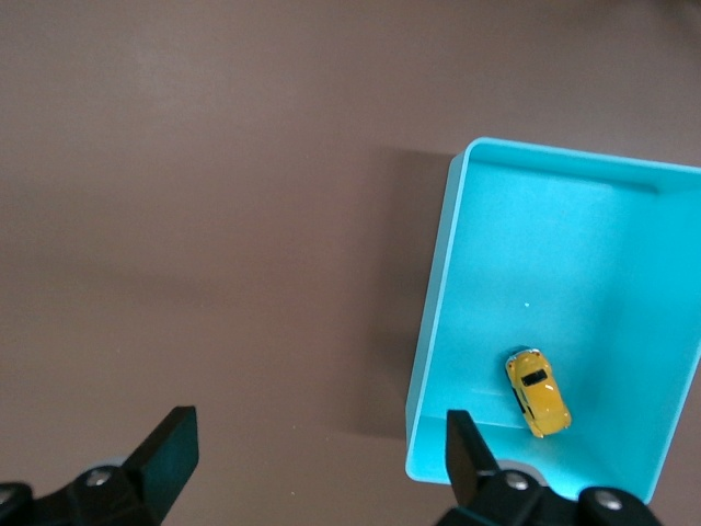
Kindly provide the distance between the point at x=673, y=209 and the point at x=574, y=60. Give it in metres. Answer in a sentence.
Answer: The point at x=574, y=60 lies at a distance from the point at x=673, y=209 of about 0.180 m.
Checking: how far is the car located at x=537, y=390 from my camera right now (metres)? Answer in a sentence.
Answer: The estimated depth of the car located at x=537, y=390 from the camera is 0.457 m.
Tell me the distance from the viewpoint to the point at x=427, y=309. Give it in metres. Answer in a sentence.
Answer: The depth of the point at x=427, y=309 is 0.440 m.
